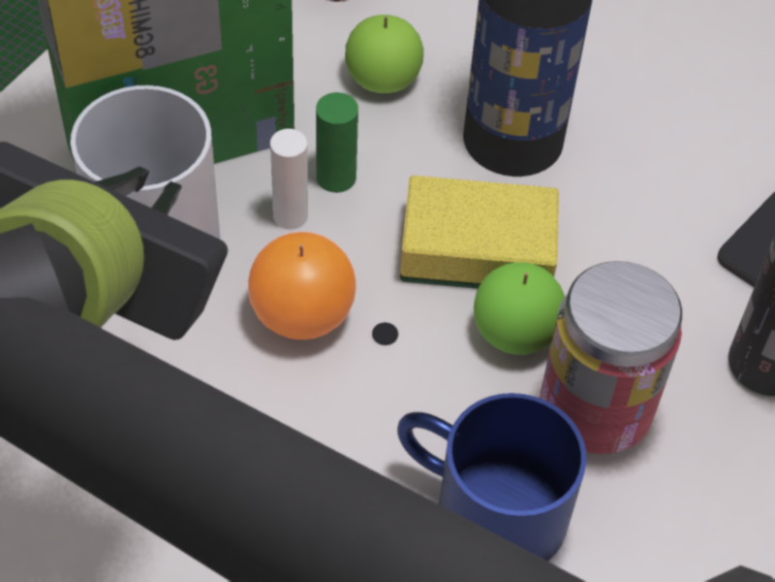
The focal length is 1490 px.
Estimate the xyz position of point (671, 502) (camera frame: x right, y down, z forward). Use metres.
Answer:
(0.180, 0.134, 0.947)

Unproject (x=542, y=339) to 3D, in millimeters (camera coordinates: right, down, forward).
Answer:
(102, 31, 976)

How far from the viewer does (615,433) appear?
3.079 feet

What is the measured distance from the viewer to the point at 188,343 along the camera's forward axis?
100.4 centimetres

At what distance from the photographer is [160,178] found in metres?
1.061

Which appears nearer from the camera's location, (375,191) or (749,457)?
(749,457)

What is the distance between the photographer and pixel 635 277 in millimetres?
903

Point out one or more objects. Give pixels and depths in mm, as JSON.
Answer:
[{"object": "jar", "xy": [613, 353], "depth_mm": 873}, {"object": "coin", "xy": [385, 334], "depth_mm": 1012}]

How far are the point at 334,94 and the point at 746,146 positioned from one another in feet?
1.051

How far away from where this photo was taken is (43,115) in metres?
1.119

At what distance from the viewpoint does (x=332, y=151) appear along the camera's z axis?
104.9 centimetres

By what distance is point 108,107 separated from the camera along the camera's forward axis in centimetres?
98.8

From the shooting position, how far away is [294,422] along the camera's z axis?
3.187ft

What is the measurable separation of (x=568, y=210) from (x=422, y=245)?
0.432 ft

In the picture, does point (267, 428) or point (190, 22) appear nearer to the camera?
point (267, 428)

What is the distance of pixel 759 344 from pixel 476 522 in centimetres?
22.9

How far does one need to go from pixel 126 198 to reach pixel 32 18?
1.366 metres

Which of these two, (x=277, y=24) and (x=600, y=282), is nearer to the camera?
(x=600, y=282)
